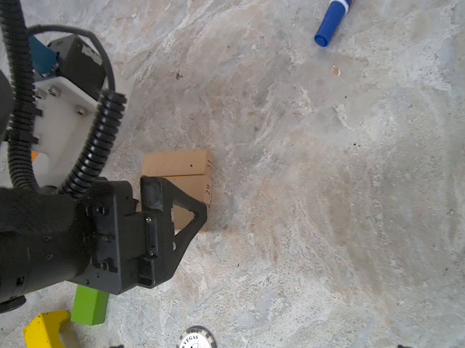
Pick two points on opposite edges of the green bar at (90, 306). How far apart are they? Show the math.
Actual size ≈ 3.3 cm
Opposite edges: (73, 303), (106, 310)
Size in the image = √((106 − 73)² + (310 − 303)²) = 34 px
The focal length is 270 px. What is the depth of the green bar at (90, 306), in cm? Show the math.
Depth = focal length × actual size / size in the image = 270 × 3.3 / 34 = 26.2 cm
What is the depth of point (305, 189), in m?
0.239
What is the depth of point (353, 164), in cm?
23.0
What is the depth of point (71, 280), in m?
0.181
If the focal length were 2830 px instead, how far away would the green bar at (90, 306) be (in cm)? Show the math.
Depth = focal length × actual size / size in the image = 2830 × 3.3 / 34 = 274.7 cm
